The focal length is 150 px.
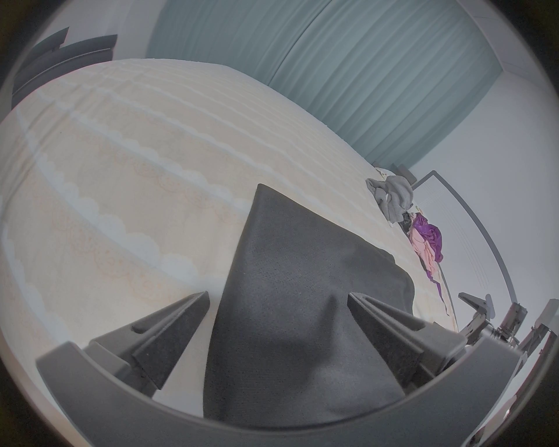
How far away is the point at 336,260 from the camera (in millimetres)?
148

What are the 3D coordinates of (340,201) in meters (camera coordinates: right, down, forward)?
(0.115, -0.041, 0.269)

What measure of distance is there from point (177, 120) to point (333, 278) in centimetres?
27.1

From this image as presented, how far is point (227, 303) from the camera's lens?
0.082m

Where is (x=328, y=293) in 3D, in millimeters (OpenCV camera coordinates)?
(44, 62, 123)

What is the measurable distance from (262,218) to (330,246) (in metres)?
0.077

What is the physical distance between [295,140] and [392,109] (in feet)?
4.915

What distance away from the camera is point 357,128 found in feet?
3.995

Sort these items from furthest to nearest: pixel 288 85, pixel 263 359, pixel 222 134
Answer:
1. pixel 288 85
2. pixel 222 134
3. pixel 263 359

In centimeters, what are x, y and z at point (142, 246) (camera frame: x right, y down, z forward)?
(-8.7, 1.4, 7.5)

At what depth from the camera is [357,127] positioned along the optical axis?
3.987ft

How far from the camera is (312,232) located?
15.1cm

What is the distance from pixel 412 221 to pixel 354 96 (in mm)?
1238

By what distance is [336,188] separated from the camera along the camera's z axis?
0.294 meters

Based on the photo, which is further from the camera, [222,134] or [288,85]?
[288,85]

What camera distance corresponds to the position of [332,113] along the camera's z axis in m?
1.171

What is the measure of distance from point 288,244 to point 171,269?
89mm

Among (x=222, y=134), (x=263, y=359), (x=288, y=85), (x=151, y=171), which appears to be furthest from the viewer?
(x=288, y=85)

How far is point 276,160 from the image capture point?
0.223m

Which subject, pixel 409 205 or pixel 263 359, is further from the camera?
pixel 409 205

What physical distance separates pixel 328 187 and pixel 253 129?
0.178 m

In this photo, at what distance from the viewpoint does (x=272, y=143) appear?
9.90 inches

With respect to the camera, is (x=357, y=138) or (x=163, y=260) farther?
(x=357, y=138)
